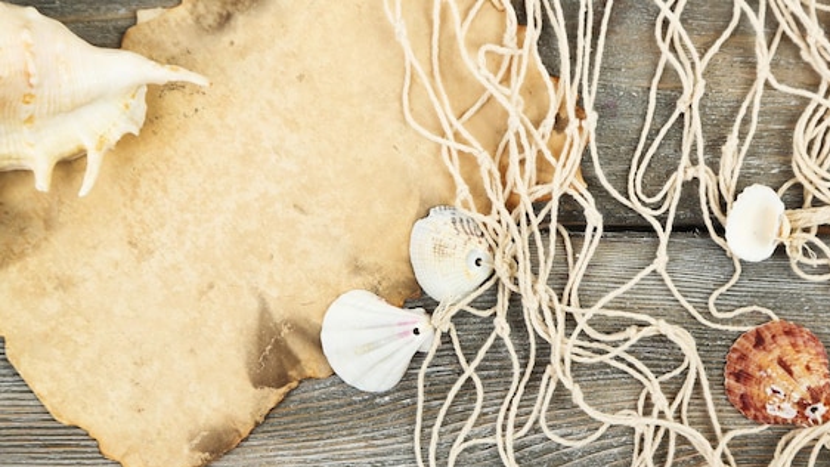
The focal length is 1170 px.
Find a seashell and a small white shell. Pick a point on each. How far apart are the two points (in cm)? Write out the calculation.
Seashell: at (783, 377), depth ≈ 34.5 cm
Small white shell: at (372, 339), depth ≈ 34.5 cm
Gap across the image ≈ 12.2 cm
Depth gap = 34.5 - 34.5 = 0.0 cm
Distance = √(gap across the image² + depth gap²) = √(12.2² + 0.0²) = 12.2 cm
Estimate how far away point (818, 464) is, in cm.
35.8
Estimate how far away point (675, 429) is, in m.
0.348
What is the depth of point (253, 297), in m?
0.353
